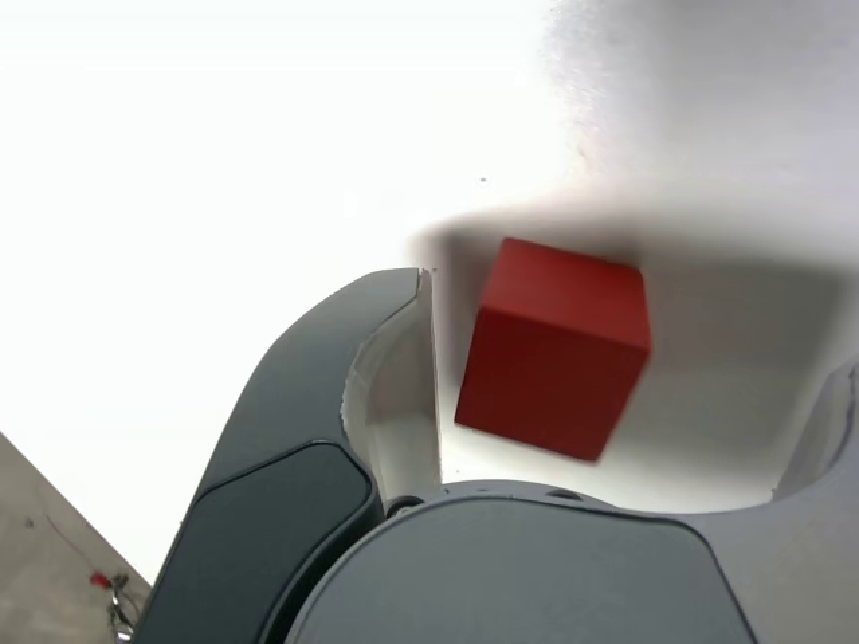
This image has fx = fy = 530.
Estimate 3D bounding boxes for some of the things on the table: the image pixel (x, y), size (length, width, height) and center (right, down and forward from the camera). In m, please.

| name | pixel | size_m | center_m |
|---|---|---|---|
| red cube | [561, 344] | [0.038, 0.031, 0.049] | [0.033, 0.003, 0.140] |

